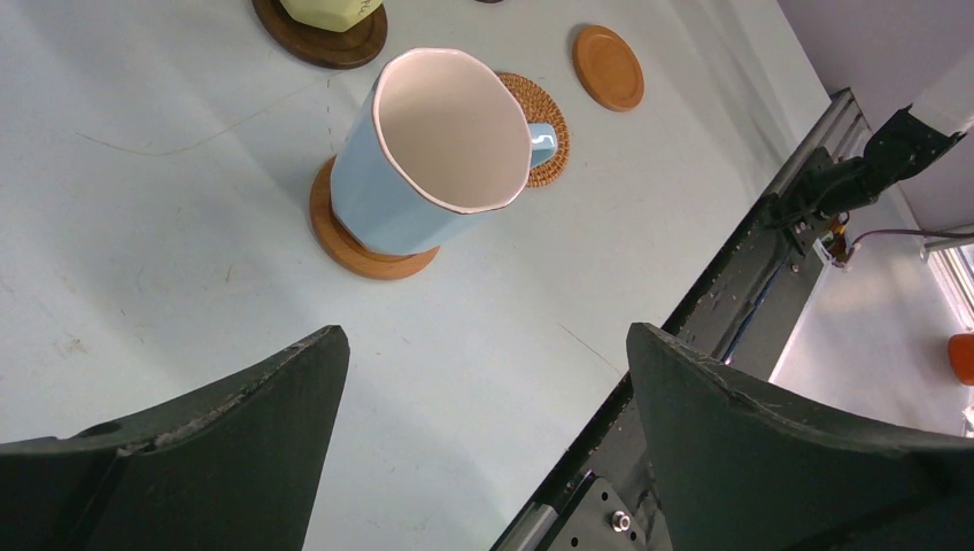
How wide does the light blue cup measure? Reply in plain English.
About 2.8 in.
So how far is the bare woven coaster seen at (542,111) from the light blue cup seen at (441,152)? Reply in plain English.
They're about 7.2 in apart.
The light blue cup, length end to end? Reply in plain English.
About 4.5 in, I think.
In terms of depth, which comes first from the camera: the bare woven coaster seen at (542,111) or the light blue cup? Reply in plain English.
The light blue cup sits closer.
